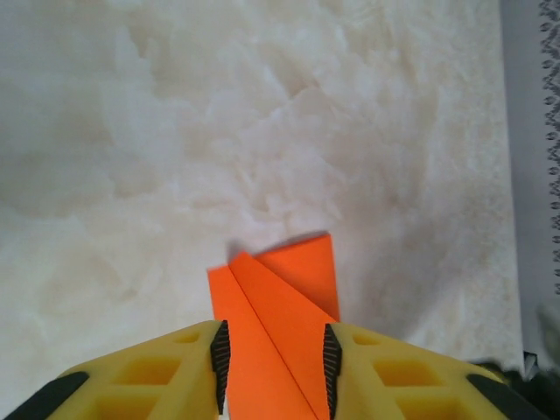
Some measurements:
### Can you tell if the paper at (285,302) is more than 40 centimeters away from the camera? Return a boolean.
false

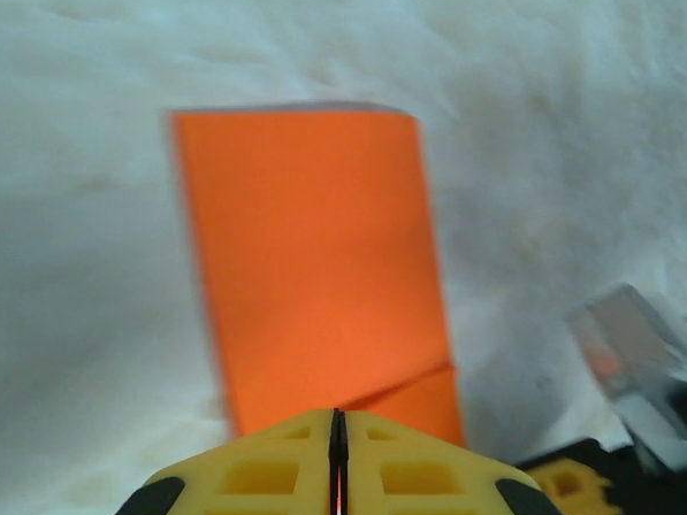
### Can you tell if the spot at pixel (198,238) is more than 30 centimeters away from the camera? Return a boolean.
false

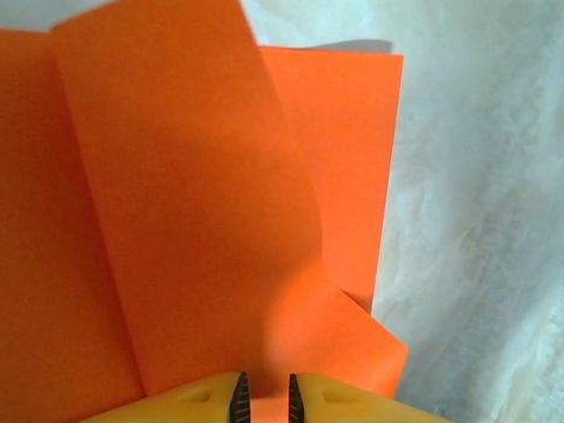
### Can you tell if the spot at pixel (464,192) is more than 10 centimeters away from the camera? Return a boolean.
true

